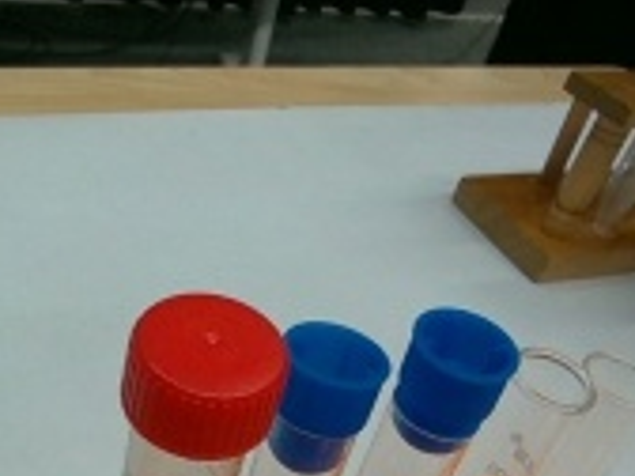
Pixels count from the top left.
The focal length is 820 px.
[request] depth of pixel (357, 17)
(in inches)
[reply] 105.6 in
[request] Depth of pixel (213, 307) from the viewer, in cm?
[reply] 10.6 cm
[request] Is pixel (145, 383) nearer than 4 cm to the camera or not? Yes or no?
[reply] no
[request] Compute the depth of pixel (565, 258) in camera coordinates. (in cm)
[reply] 37.8 cm
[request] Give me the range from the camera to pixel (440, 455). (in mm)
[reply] 133 mm
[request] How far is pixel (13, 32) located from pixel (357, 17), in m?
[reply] 1.134 m
